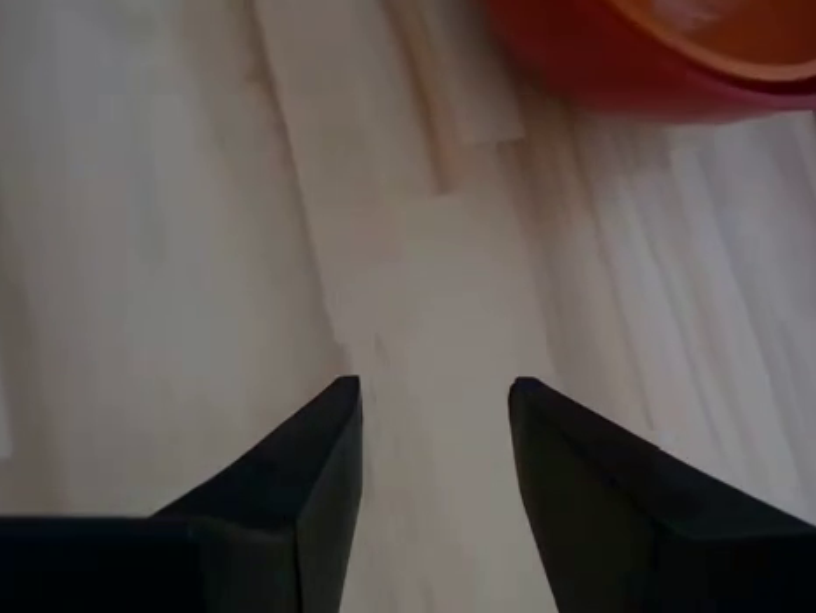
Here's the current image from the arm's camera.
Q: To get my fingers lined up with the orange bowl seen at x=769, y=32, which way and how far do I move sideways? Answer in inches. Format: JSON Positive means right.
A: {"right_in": 7.4}
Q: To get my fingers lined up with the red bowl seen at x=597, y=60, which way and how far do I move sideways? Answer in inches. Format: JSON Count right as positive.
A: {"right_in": 3.3}
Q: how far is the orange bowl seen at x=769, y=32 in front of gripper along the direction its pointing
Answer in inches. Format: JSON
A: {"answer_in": 8.8}
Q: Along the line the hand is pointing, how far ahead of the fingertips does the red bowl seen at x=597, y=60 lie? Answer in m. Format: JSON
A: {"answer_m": 0.170}
